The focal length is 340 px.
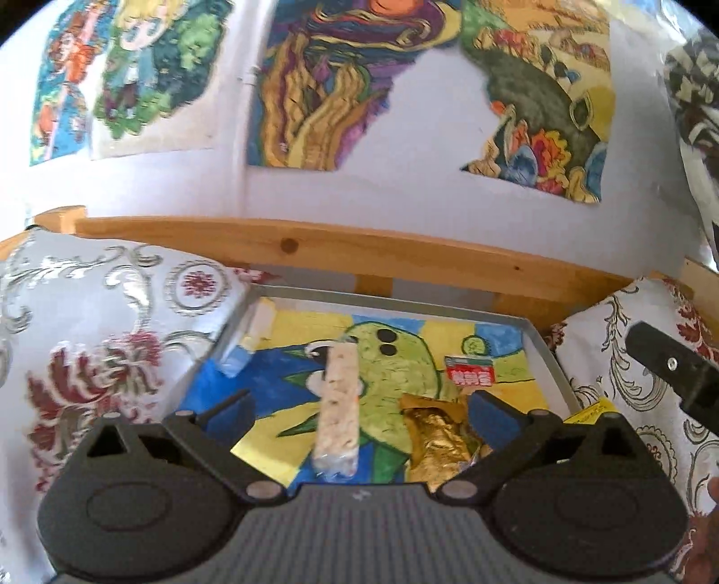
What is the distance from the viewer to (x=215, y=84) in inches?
13.90

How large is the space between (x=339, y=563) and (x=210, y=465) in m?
0.040

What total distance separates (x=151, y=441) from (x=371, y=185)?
40.9 centimetres

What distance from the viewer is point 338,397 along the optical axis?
10.31 inches

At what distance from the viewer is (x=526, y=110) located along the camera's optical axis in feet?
1.186

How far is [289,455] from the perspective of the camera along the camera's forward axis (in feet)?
0.816

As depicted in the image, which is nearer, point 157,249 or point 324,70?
point 157,249

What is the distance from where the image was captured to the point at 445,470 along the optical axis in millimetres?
237

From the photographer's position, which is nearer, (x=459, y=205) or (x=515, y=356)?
(x=515, y=356)

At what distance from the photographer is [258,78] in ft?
1.158

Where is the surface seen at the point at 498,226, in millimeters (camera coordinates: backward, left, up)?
(-437, -193, 121)

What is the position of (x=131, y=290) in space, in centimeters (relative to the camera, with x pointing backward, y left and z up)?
(-26.7, 22.4, 2.0)

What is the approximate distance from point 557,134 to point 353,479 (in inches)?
19.73

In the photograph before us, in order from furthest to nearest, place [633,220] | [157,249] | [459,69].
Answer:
[633,220], [459,69], [157,249]

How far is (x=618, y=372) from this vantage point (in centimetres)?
28.3

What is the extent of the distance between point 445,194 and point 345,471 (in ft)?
1.188

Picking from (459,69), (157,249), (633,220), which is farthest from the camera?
(633,220)

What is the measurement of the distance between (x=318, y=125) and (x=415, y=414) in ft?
1.204

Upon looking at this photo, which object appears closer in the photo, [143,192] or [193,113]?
[193,113]

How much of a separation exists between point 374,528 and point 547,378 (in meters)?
0.356

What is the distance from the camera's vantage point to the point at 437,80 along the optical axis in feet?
1.163

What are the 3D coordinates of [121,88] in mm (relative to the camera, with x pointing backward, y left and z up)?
(-339, 392, 363)

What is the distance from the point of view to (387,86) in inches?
14.25
